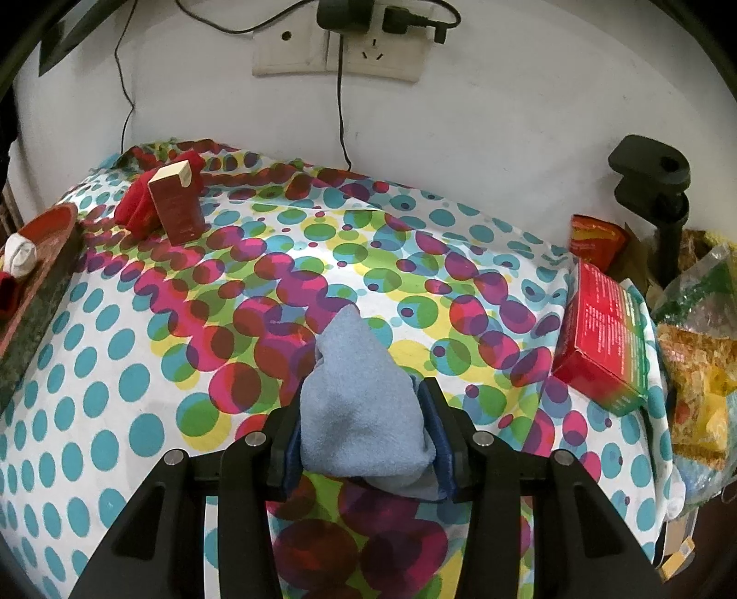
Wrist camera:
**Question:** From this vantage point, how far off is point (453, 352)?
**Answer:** ~15.3cm.

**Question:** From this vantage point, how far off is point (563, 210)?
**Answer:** ~22.4cm.

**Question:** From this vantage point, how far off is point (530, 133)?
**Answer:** ~18.5cm.

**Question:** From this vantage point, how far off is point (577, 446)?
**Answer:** ~11.8cm.

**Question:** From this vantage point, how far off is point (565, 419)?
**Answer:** ~12.9cm.

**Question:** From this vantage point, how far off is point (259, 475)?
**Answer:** ~6.5cm.

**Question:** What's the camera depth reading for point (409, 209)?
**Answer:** ~24.6cm.

